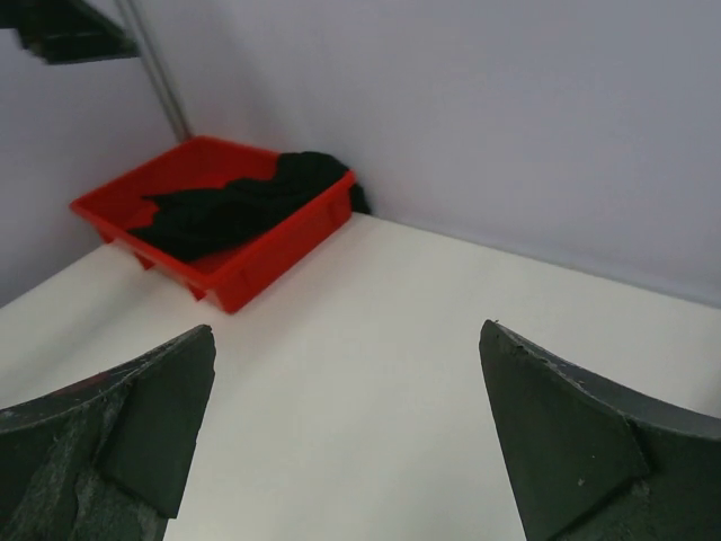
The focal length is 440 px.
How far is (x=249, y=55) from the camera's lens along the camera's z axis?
70.3 cm

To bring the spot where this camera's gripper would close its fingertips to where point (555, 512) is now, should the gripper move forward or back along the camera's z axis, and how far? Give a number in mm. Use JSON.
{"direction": "back", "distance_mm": 53}

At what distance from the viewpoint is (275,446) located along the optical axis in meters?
0.432

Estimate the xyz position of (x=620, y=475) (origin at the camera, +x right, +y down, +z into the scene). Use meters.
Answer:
(0.044, 0.034, 0.073)

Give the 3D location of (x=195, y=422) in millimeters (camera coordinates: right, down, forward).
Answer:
(-48, 43, 129)

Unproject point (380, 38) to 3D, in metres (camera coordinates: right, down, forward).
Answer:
(0.025, -0.296, 0.552)

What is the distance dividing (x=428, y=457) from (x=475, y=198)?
354mm

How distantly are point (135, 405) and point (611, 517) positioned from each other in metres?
0.094

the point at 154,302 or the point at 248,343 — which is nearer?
the point at 248,343

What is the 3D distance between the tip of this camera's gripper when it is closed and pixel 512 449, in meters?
0.060

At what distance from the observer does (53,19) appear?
0.402 meters

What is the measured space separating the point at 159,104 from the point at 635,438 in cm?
98.4

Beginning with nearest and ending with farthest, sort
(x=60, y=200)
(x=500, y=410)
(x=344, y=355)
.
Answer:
(x=500, y=410), (x=344, y=355), (x=60, y=200)

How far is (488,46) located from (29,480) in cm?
53.7

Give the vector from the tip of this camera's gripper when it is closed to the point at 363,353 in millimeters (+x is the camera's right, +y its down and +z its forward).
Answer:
(7, 70, 356)

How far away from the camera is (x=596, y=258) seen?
21.62 inches

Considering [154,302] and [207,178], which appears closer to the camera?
[154,302]

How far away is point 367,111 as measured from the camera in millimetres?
631

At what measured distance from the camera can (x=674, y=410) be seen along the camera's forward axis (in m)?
0.081

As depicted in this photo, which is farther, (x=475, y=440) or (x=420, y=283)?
(x=420, y=283)

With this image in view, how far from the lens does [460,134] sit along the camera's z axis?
565 mm

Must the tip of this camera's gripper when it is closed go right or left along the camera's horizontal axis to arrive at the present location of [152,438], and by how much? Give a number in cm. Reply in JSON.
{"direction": "left", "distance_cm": 4.4}

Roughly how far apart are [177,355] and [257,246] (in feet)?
1.506

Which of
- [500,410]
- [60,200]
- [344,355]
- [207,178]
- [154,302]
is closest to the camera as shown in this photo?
[500,410]

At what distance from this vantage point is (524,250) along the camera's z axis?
0.602 meters

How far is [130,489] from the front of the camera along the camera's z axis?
9.2cm

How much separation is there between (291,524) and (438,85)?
503 millimetres
